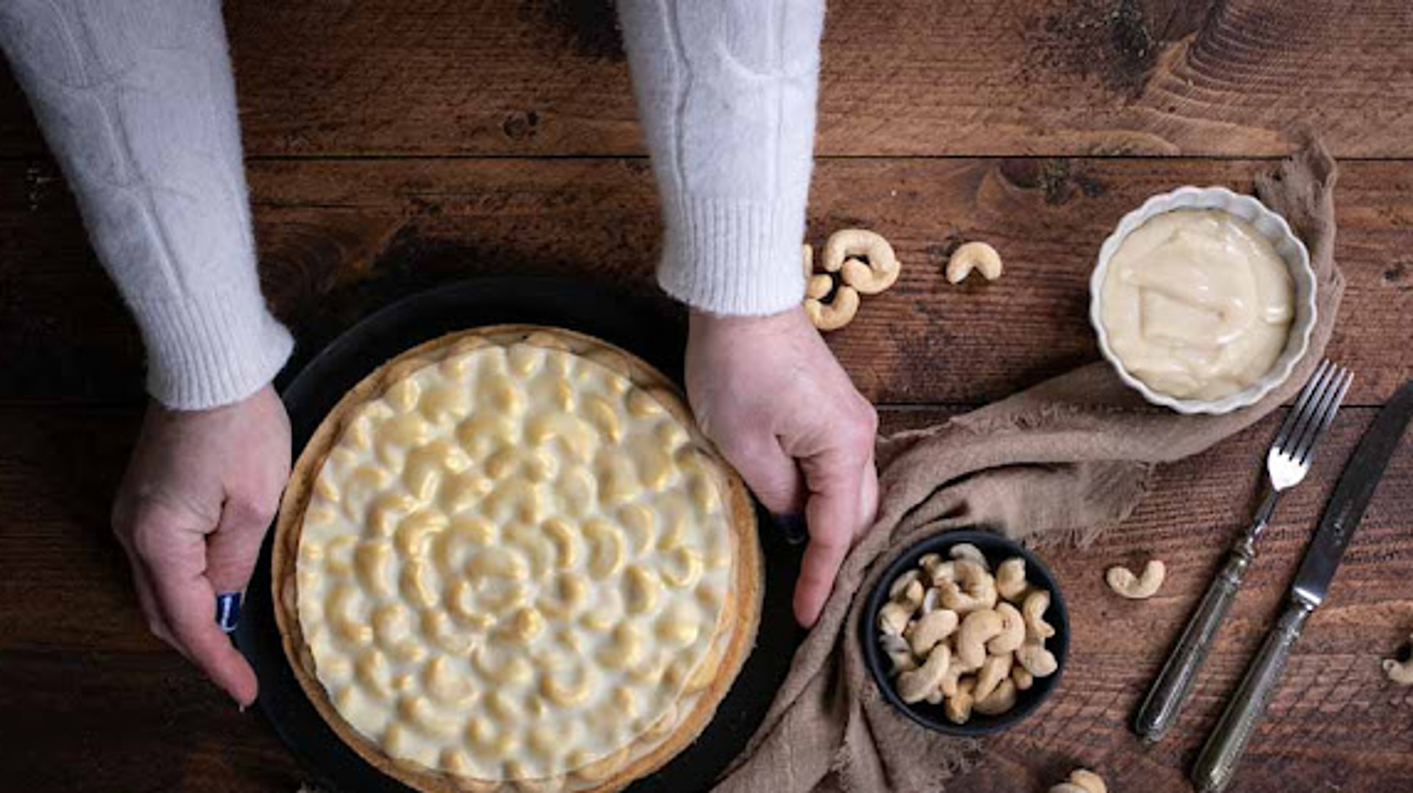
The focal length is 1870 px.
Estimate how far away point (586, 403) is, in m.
0.872
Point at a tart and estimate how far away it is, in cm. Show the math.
Pixel: (515, 569)
Edges: (312, 440), (717, 702)
Apparent size = sqrt((717 - 312)**2 + (702 - 440)**2) = 482 px
Physical size ~ 22.3 cm
Depth = focal length * physical size / apparent size = 1870 * 22.3 / 482 = 86.5 cm
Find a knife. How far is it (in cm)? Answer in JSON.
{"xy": [1305, 594], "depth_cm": 90.8}
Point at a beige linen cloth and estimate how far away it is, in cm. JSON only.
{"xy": [826, 685], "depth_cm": 89.7}
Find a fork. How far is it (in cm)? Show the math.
Pixel: (1246, 549)
Edges: (1147, 737), (1340, 366)
Apparent size = sqrt((1340 - 1147)**2 + (737 - 366)**2) = 418 px
Physical size ~ 20.3 cm
Depth = focal length * physical size / apparent size = 1870 * 20.3 / 418 = 90.8 cm
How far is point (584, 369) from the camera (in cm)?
87.2
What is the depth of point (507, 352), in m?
0.877
